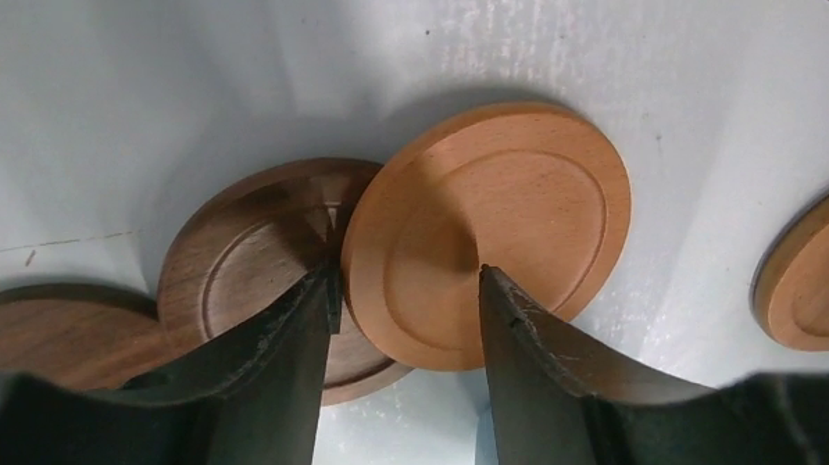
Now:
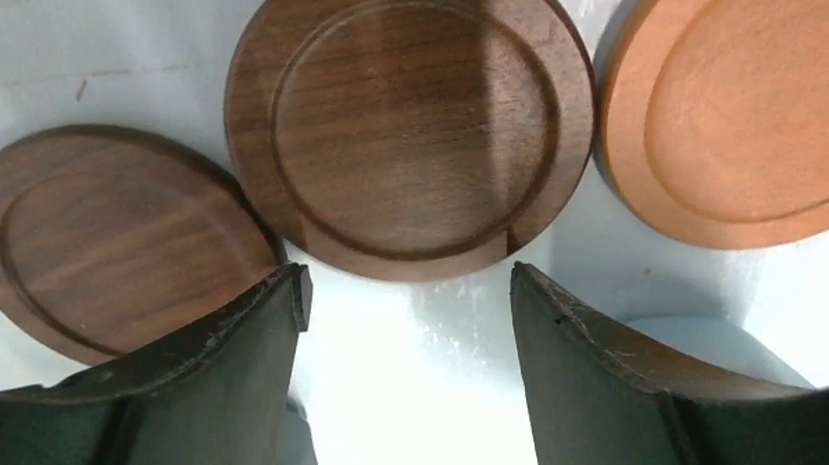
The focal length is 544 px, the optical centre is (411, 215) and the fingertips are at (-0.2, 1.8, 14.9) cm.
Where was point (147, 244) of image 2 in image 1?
[102, 375]
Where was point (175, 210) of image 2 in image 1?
[125, 348]
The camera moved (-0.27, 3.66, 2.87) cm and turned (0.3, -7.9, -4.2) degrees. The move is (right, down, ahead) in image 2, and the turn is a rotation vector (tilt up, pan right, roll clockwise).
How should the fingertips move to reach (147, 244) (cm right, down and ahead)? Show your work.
Match in image 1: (102, 375)
Lens distortion: small
Without the rotation = (102, 375) rotated by (-0.3, 7.9, 4.2) degrees = (184, 349)
Disparity in y = 349 - 244 = 105 px
Pixels from centre = 349 - 215 = 134 px
Depth = (focal length * move down - pixels from centre * move ahead) / disparity = (544 * 3.66 - 134 * 2.87) / 105 = (1991.04 - 384.58) / 105 = 1606.46 / 105 = 15.3 cm
Right of the camera = (x - centre x) * depth / focal length = (147 - 411) * 15.3 / 544 = -7.4 cm
Down from the camera = (y - centre y) * depth / focal length = (244 - 215) * 15.3 / 544 = 0.8 cm
Offset = (right, down, depth) - fingertips = (-7.4, 0.8, 15.3) - (-0.2, 1.8, 14.9) = (-7.2, -1.0, 0.4) cm
Would the fingertips close on that exact spot? no
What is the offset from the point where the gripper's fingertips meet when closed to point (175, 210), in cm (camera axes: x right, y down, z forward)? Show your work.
Match in image 1: (125, 348)
Lens distortion: small
Without the rotation = (125, 348) rotated by (-0.3, 7.9, 4.2) degrees = (206, 326)
Disparity in y = 326 - 210 = 116 px
Pixels from centre = 326 - 215 = 111 px
Depth = (focal length * move down - pixels from centre * move ahead) / disparity = (544 * 3.66 - 111 * 2.87) / 116 = (1991.04 - 318.57) / 116 = 1672.47 / 116 = 14.4 cm
Right of the camera = (x - centre x) * depth / focal length = (175 - 411) * 14.4 / 544 = -6.2 cm
Down from the camera = (y - centre y) * depth / focal length = (210 - 215) * 14.4 / 544 = -0.1 cm
Offset = (right, down, depth) - fingertips = (-6.2, -0.1, 14.4) - (-0.2, 1.8, 14.9) = (-6.0, -1.9, -0.5) cm
Would the fingertips close on that exact spot? no
